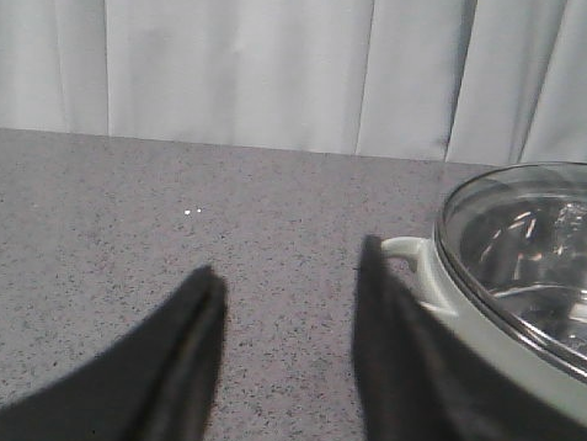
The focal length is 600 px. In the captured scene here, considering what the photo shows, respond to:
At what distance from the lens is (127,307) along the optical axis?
19.10 inches

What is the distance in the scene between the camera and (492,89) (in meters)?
0.721

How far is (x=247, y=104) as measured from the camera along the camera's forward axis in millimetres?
751

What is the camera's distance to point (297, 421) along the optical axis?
0.397m

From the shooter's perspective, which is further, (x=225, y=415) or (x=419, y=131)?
(x=419, y=131)

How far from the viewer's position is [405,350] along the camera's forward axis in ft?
0.316

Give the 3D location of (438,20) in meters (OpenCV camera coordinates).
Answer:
(0.168, -0.231, 0.682)

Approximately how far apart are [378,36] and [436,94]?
0.105 m

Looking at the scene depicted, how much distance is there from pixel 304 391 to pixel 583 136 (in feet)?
1.801

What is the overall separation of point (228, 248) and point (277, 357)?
0.150 meters

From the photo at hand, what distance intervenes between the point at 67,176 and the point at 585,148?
25.09 inches

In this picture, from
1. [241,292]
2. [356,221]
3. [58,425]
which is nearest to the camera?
[58,425]

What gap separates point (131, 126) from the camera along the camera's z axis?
76.6 cm

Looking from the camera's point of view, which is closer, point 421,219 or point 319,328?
point 319,328

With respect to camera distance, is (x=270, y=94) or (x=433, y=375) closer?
(x=433, y=375)

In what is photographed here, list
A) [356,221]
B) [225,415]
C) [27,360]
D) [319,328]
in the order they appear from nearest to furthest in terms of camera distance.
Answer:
[225,415] < [27,360] < [319,328] < [356,221]

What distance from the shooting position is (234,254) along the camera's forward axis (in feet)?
1.837

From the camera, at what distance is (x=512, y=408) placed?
76 mm

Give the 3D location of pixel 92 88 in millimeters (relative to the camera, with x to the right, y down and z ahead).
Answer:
(-247, -163, 739)

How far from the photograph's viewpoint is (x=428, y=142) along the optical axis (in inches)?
30.11

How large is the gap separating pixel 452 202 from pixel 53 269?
340 mm

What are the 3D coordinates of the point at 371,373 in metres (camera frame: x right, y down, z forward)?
(0.014, 0.027, 0.111)

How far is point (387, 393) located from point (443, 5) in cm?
65.5
